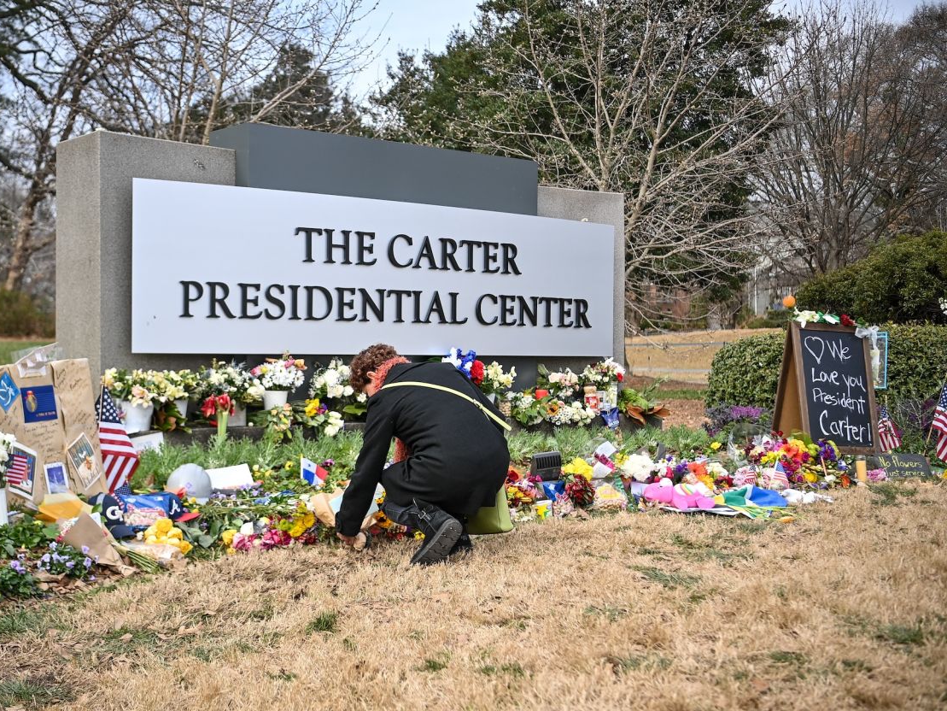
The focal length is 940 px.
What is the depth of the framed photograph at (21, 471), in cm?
544.5
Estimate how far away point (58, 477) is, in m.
5.723
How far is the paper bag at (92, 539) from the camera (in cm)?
485.2
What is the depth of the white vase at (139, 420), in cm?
720.7
